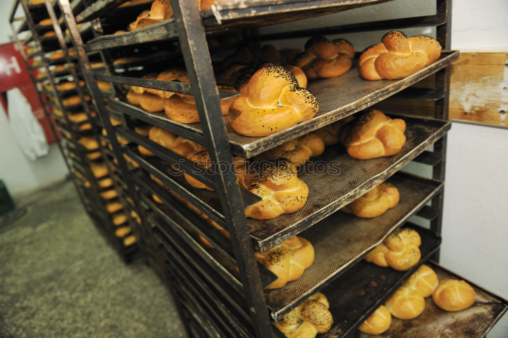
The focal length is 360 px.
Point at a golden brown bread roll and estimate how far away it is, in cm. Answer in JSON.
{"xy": [271, 103], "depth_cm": 58.3}
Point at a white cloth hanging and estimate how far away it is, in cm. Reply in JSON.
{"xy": [26, 126], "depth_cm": 257.5}
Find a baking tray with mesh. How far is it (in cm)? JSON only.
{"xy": [343, 182], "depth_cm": 75.8}
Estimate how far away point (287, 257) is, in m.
0.75
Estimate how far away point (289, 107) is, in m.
0.57
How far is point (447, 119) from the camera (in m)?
0.91
